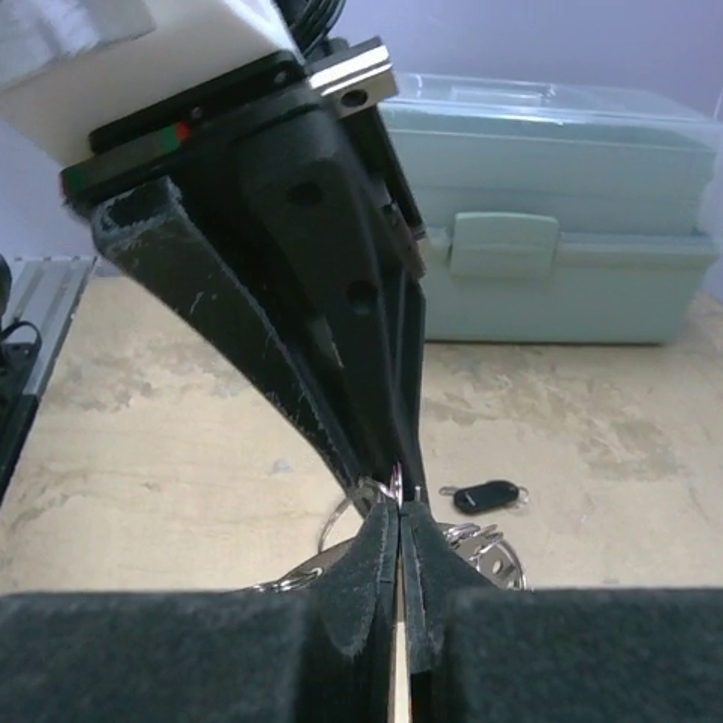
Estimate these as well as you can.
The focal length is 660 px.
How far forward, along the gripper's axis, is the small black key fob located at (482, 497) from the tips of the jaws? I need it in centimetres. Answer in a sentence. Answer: The forward offset of the small black key fob located at (482, 497) from the gripper's fingertips along the tool axis is 16.3 cm.
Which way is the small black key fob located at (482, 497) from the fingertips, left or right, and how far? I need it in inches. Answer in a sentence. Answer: Measured left/right from the fingertips, the small black key fob located at (482, 497) sits 2.1 in right.
